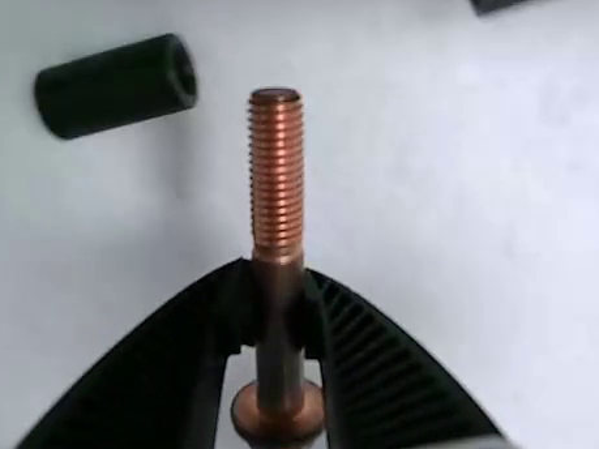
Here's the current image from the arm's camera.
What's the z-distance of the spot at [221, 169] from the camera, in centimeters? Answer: Estimated at 16.1 centimeters.
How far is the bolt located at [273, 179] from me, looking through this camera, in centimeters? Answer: Maybe 11.2 centimeters.
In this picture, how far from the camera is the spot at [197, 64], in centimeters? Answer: Somewhere near 14.6 centimeters.
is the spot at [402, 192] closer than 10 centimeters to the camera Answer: No
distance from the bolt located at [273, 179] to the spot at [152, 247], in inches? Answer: I'd say 3.0 inches.
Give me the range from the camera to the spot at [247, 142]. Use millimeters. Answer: Close to 157 millimeters.
